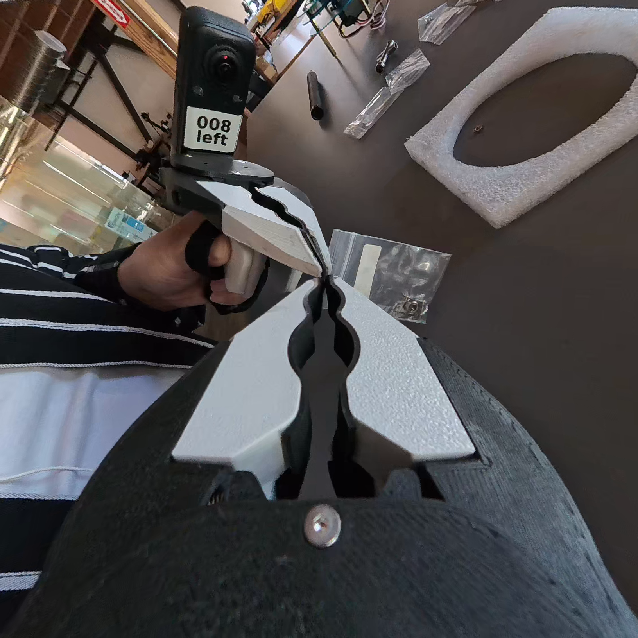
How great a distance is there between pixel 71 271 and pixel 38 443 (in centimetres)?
16.9

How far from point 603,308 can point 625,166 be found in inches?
2.77

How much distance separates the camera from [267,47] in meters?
3.839

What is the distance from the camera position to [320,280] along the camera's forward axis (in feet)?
0.425

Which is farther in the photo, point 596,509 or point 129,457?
point 596,509

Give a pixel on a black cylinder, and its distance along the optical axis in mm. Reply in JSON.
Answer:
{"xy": [314, 94], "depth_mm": 429}

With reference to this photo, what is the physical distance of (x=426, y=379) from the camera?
0.267 ft

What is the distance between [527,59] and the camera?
0.622 ft

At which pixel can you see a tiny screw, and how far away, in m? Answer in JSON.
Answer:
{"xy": [478, 129], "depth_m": 0.204}

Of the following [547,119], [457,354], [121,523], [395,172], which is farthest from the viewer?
[395,172]

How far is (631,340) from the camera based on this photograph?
109mm

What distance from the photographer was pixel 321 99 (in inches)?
17.29

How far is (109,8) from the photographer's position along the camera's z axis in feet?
8.416

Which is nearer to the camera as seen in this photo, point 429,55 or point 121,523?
point 121,523

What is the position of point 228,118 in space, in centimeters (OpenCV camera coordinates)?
(-6.5, -14.6, 22.3)

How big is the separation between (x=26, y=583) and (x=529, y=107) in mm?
351

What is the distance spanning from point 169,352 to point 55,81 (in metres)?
7.240

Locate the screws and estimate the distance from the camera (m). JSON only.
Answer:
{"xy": [411, 307], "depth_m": 0.153}

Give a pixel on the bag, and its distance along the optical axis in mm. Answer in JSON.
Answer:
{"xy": [395, 272], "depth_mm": 149}

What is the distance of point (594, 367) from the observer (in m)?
0.113

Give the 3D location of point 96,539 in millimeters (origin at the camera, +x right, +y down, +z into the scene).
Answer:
(-37, 36, 55)
